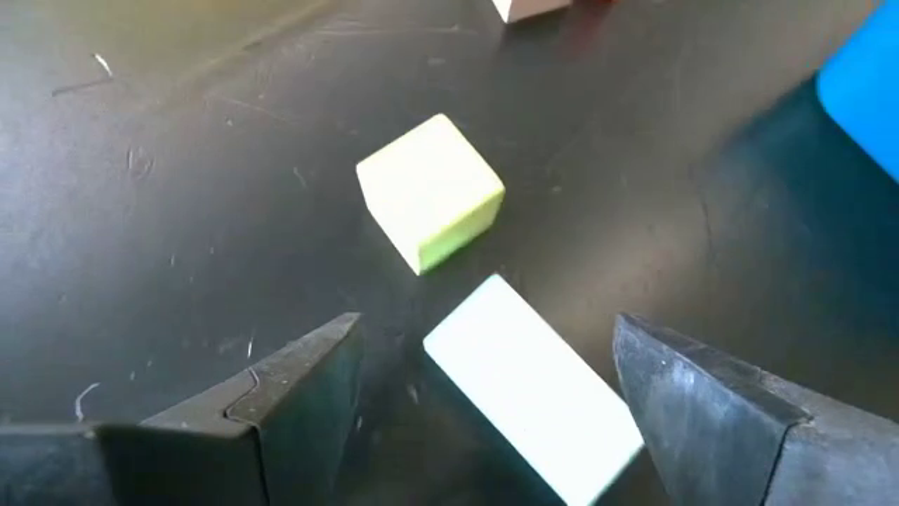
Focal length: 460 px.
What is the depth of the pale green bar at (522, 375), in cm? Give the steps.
True span ~ 6.1 cm
Endpoints: (458, 307), (617, 476)
Apparent span = sqrt((617 - 458)**2 + (476 - 307)**2) = 232 px
Depth = focal length * true span / apparent span = 460 * 6.1 / 232 = 12.1 cm
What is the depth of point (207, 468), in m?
0.047
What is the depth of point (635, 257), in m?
0.152
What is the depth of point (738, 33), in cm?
18.2
